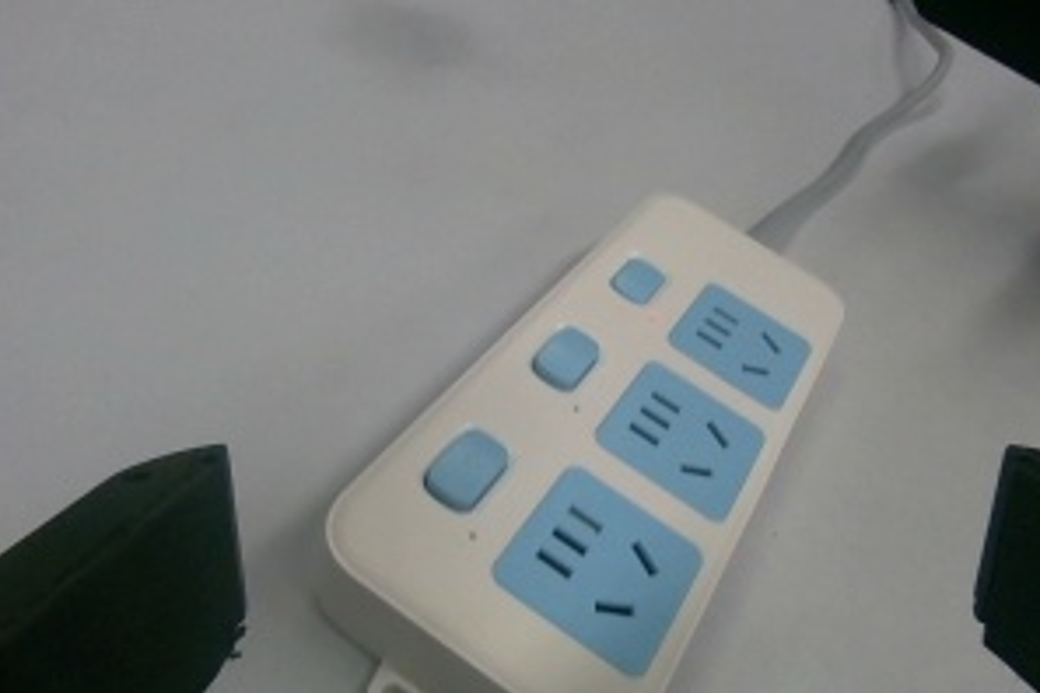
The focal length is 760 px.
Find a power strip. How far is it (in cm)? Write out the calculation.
Pixel: (537, 526)
Endpoints: (427, 413), (727, 564)
Size in pixels = sqrt((727 - 427)^2 + (564 - 413)^2) = 336 px
True size: about 7.1 cm
Depth = focal length * true size / size in pixels = 760 * 7.1 / 336 = 16.1 cm
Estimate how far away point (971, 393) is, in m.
0.273
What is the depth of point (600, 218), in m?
0.274
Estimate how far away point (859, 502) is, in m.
0.224
